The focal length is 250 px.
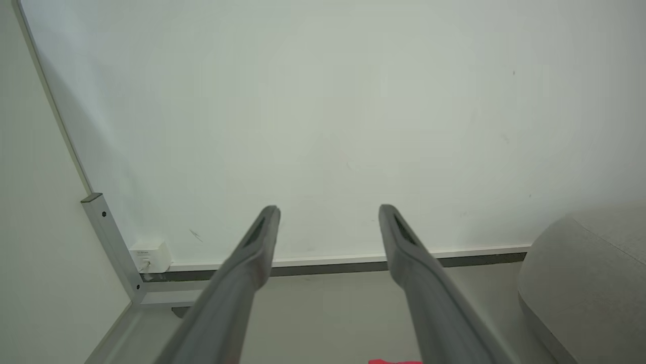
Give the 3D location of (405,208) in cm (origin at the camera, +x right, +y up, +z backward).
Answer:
(24.3, -4.6, -73.2)

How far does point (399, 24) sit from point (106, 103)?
0.721 meters

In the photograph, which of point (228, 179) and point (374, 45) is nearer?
point (374, 45)

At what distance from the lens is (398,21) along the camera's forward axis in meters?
0.535

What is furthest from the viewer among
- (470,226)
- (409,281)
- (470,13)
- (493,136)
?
(470,226)

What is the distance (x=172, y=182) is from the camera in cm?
67.6

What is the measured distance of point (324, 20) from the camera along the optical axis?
0.531m

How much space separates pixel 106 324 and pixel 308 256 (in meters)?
0.533

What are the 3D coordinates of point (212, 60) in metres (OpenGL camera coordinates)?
(-0.253, 0.302, -0.556)

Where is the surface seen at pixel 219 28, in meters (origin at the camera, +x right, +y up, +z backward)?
(-0.228, 0.360, -0.529)

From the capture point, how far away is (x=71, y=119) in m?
0.596

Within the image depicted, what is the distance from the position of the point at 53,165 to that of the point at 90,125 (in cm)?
20.0

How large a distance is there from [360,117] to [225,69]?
0.338 m

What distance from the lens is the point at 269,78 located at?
1.889ft

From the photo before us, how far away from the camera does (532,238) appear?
2.626 feet

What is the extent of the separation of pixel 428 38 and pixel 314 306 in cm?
75.0

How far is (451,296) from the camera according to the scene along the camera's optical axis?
0.065 metres

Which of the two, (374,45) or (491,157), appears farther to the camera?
(491,157)

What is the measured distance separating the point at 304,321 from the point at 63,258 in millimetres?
555

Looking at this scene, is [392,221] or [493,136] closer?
[392,221]

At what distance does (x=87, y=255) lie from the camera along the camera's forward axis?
1.703 ft

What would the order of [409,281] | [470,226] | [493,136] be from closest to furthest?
[409,281], [493,136], [470,226]

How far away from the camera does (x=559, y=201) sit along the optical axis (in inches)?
29.21
